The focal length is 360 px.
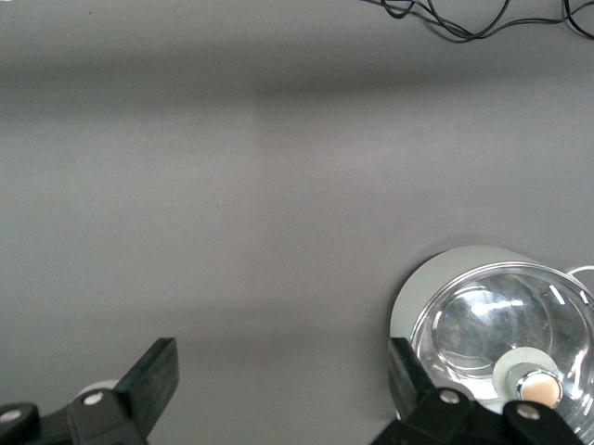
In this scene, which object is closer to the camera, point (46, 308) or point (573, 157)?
point (573, 157)

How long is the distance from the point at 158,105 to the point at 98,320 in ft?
1.214

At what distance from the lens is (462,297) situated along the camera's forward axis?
510 mm

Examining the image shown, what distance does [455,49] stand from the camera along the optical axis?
1.733ft

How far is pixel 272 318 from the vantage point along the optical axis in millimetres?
576

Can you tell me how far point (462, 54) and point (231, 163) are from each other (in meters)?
0.384

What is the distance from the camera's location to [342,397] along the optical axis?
1.887ft

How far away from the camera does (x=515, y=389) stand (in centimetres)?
36.3

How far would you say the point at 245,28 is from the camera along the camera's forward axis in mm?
550

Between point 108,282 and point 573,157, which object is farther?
point 108,282

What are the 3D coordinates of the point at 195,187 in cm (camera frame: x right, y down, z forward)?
(-16.6, -5.8, 57.2)

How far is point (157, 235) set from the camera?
0.582 metres

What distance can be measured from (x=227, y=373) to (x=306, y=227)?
0.273 meters

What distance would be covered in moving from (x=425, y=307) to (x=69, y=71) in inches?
25.37

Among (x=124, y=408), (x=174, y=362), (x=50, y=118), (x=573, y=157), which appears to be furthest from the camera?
(x=50, y=118)

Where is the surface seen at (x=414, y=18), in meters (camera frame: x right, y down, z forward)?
(0.171, -0.307, 0.530)

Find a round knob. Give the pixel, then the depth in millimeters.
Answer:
(533, 384), 356 millimeters

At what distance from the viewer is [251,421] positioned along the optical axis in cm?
59.0
